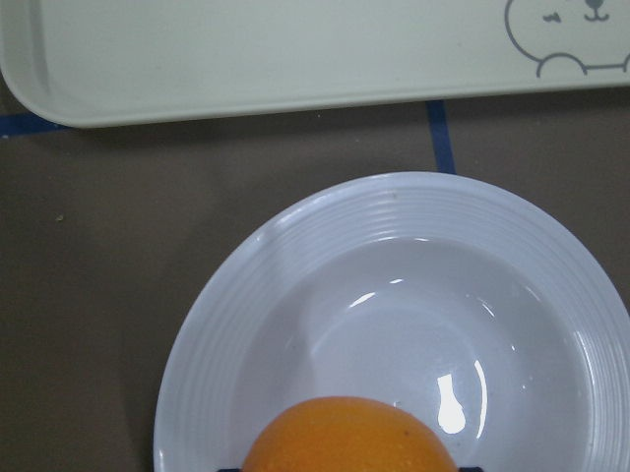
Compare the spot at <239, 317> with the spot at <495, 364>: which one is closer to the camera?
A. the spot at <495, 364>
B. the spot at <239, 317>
B
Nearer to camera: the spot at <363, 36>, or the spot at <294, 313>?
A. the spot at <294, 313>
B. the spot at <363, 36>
A
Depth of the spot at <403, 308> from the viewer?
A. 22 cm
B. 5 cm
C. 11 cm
A
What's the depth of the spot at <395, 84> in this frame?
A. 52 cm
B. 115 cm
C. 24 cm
C
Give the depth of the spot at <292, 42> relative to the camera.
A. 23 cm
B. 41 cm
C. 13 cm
A
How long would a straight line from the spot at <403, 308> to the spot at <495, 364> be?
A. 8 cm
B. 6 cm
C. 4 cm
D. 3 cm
B
